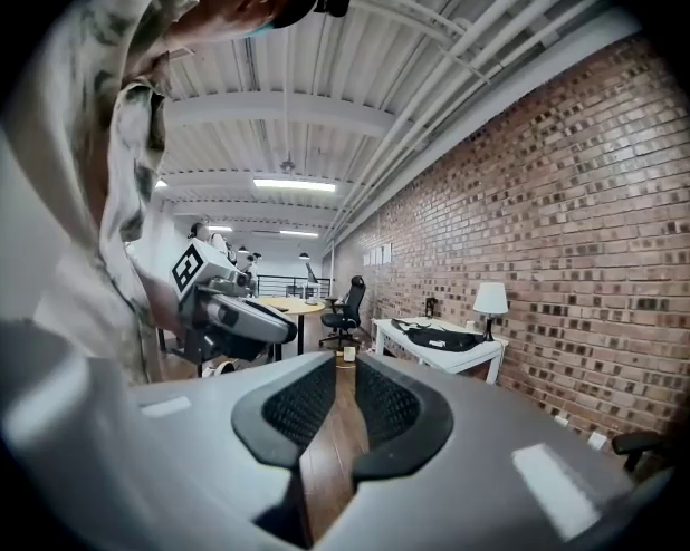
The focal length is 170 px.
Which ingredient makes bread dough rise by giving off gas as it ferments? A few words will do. Yeast
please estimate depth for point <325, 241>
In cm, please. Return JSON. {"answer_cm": 524.1}
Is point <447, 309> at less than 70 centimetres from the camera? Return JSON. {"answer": false}
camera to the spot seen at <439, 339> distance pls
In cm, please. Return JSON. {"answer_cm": 81.9}
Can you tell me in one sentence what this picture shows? A gripper's wide-angle view of a room with a brick wall, a white ceiling with pipes, tables, a black office chair and a lamp, with a person's arm and another gripper-like device on the left.
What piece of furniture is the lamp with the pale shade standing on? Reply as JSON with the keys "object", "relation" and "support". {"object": "lamp", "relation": "on", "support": "white table"}
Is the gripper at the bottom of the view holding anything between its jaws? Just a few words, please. No, nothing
